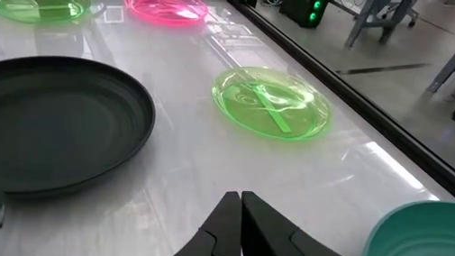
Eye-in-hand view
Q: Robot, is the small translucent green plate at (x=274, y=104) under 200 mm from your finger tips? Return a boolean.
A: false
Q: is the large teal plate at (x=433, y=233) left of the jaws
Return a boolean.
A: false
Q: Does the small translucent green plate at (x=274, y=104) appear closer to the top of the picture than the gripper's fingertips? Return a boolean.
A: true
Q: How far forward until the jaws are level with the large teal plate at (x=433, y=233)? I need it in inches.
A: 4.9 in
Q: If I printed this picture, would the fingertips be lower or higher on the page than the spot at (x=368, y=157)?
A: lower
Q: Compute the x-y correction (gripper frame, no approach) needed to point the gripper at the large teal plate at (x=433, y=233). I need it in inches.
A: right: 7.4 in, down: 3.7 in
